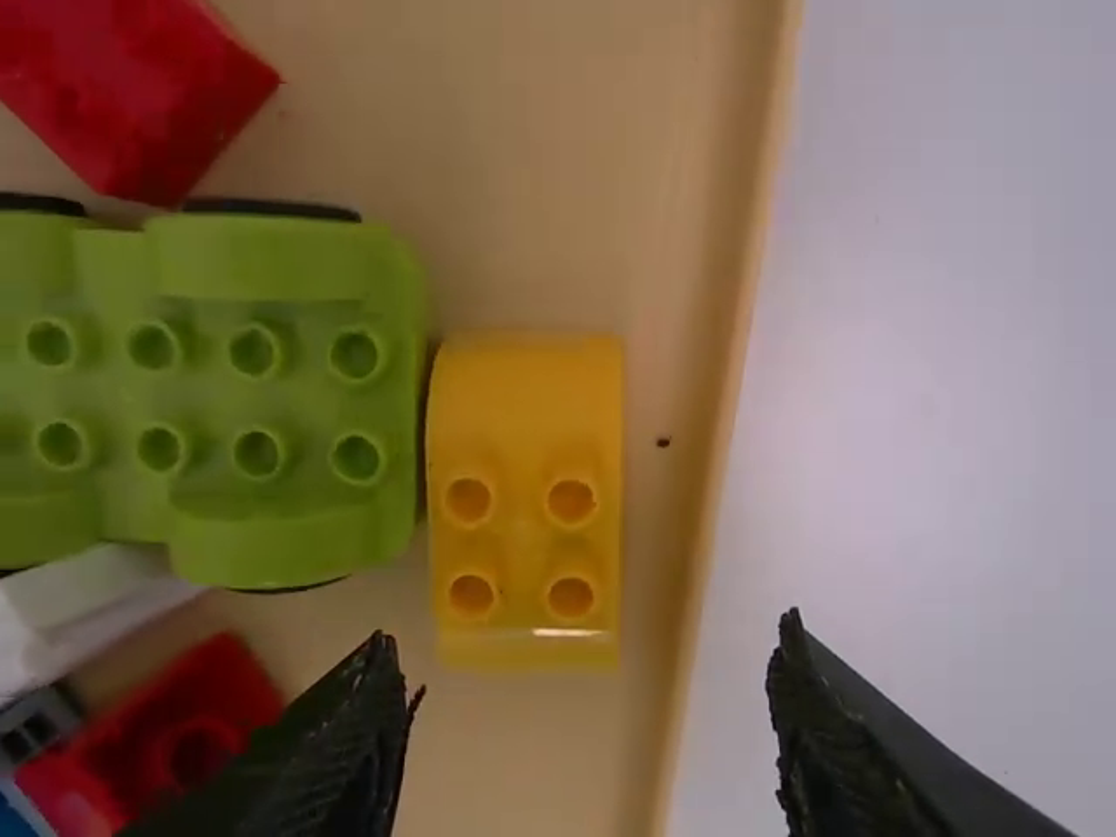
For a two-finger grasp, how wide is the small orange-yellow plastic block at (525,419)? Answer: 3.1 cm
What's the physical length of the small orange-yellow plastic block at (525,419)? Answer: 5.7 cm
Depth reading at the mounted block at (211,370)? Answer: 10.4 cm
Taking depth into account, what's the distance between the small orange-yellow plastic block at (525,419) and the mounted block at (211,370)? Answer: 4.9 cm
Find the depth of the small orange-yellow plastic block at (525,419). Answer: 10.9 cm
